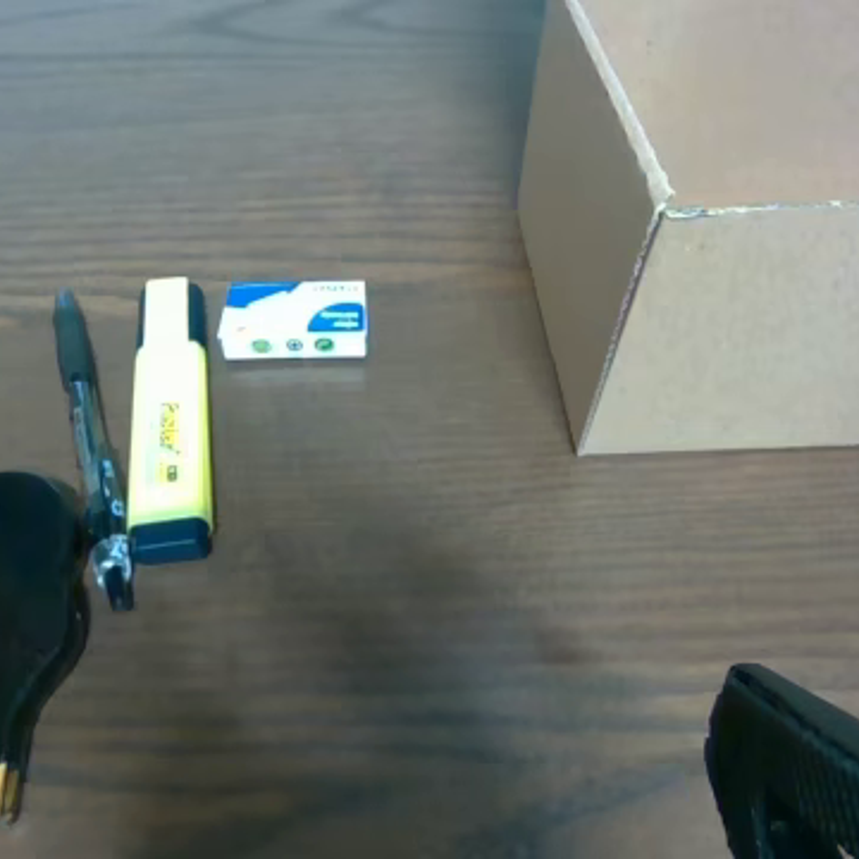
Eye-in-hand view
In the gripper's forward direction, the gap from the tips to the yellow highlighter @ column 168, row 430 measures 15.3 centimeters.
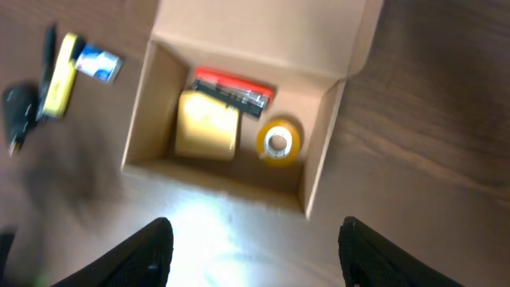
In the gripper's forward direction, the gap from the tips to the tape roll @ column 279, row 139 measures 22.9 centimeters.
